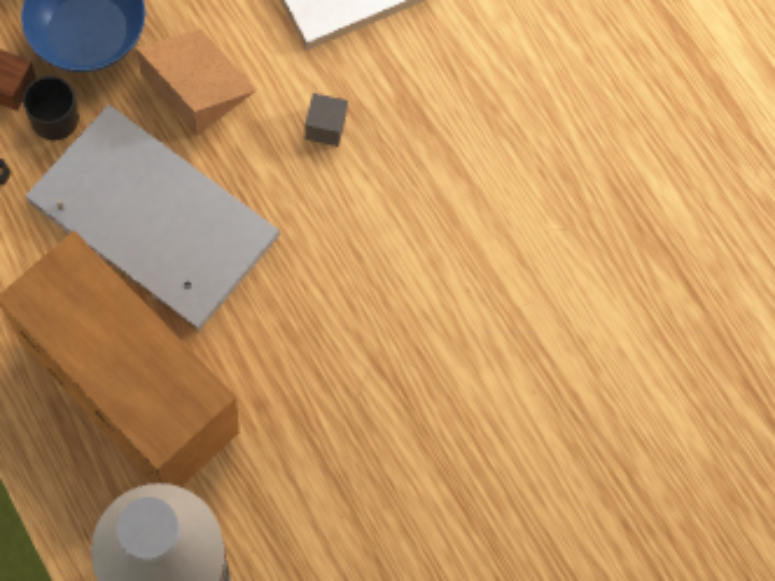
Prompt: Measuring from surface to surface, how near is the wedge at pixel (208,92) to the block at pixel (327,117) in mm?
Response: approximately 40 millimeters

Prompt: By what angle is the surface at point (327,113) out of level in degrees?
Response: approximately 1°

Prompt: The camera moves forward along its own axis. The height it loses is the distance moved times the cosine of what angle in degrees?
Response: approximately 19°

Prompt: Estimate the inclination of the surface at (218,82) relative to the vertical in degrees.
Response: approximately 53°

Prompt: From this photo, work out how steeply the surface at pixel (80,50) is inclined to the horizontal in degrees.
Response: approximately 1°

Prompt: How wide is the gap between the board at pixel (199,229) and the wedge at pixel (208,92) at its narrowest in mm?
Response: approximately 22 millimeters

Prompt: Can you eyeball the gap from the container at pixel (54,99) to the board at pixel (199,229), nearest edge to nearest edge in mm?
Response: approximately 9 millimeters

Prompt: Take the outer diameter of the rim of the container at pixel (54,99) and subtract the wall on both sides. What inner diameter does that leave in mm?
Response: approximately 32 millimeters

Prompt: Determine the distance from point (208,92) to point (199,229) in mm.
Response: approximately 95 millimeters

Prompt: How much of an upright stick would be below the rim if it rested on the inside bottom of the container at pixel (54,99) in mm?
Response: approximately 29 millimeters

